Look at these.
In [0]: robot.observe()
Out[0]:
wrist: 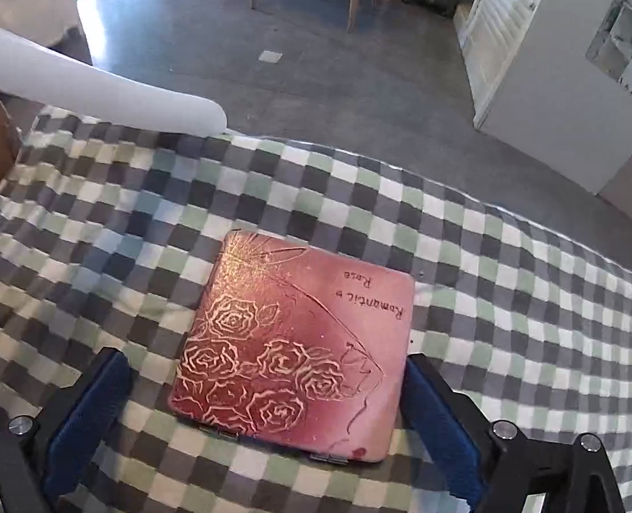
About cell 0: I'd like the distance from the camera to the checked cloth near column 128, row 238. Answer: ~11.7 cm
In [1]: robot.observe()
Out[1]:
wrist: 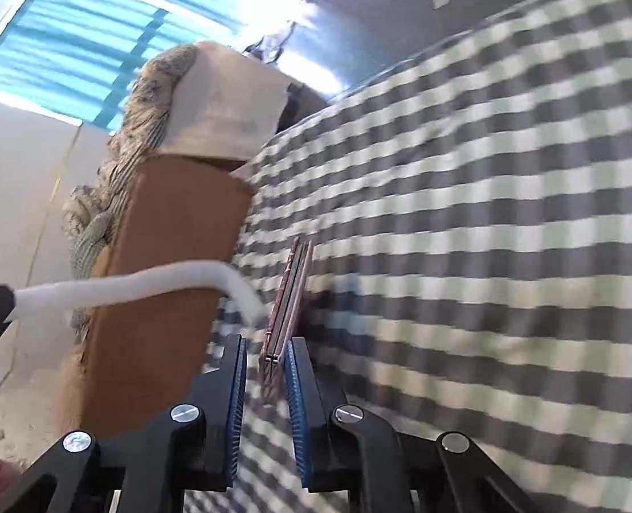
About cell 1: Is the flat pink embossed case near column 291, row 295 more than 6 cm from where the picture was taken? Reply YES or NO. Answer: YES
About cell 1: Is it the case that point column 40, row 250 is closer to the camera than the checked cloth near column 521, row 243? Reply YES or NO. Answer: NO
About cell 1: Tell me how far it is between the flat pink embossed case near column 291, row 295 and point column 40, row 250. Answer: ~274.9 cm
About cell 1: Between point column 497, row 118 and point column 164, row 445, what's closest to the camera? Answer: point column 164, row 445
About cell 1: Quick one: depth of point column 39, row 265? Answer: ~201.7 cm
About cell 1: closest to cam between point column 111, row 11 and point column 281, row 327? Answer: point column 281, row 327
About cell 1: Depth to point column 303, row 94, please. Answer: ~157.4 cm
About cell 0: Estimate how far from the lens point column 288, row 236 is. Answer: ~12.7 cm
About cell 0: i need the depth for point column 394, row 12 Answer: ~146.2 cm
